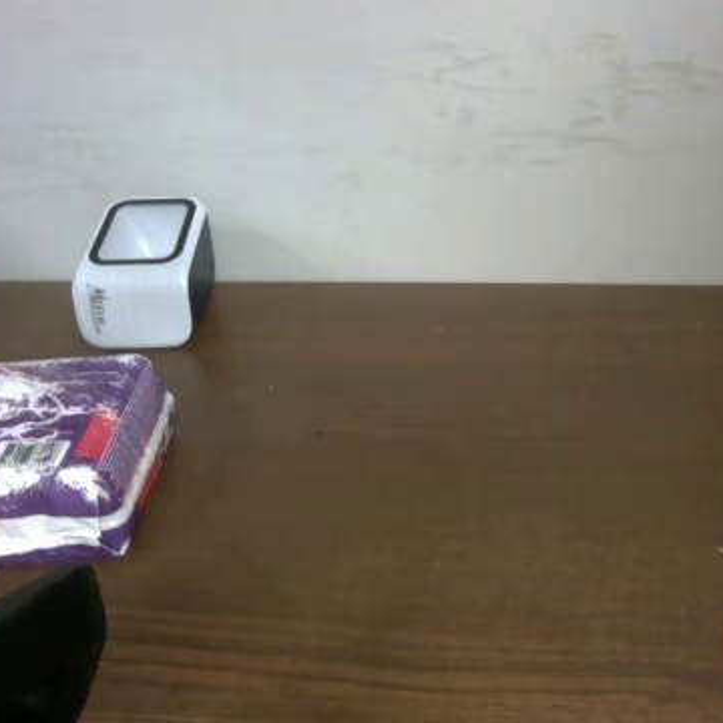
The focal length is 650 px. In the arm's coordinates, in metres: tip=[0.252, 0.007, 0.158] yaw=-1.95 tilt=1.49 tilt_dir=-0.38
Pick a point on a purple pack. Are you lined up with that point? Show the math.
Purple pack: at (7, 478)
Going straight down, the gripper lands: below the picture
Gap right in the picture ≈ -0.193 m
Gap up in the picture ≈ 0.168 m
Picture right, in the arm's axes = (cos(yaw), sin(yaw)) = (cos(-1.95), sin(-1.95)) = (-0.370, -0.929)
Picture up, in the arm's axes = (-sin(yaw), cos(yaw)) = (0.929, -0.370)
Move = gap right × picture right + gap up × picture up = -0.193 × (-0.370, -0.929) + 0.168 × (0.929, -0.370) = (0.227, 0.117) m
Target = tip + move = (0.252, 0.007) + (0.227, 0.117) = (0.479, 0.124) m
Length of the move = √(0.227² + 0.117²) = 0.255 m
Lined up (within 0.02 m)? 0.255 ≥ 0.02, so no
